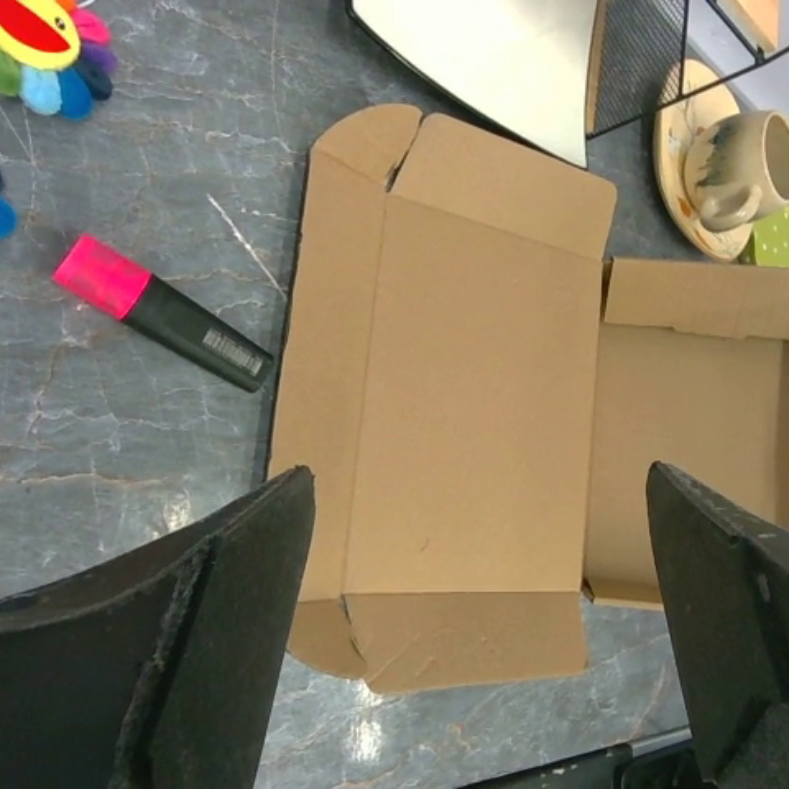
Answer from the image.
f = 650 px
Is a rightward move of the pink-and-black marker at column 94, row 272 required to bring it in line with the stationary gripper?
A) Yes
B) No
A
Getting the flower toy at column 36, row 50 to the box at column 464, row 406 means moving it which way on screen, right or left?
A) right
B) left
A
Using the box at column 464, row 406 as the origin, is the pink-and-black marker at column 94, row 272 up or down along the image's vertical axis?
A) down
B) up
B
If we drive the gripper forward 30 centimetres, do the fingertips go past the point where they'd be even with the box at column 464, row 406?
A) No
B) Yes
B
to bring the box at column 464, row 406 to the pink-and-black marker at column 94, row 272, closer to camera or farther from camera?
A) closer
B) farther
A
Is the box at column 464, row 406 a place that the flower toy at column 36, row 50 reaches by moving closer to the camera or farther from the camera?
A) farther
B) closer
A
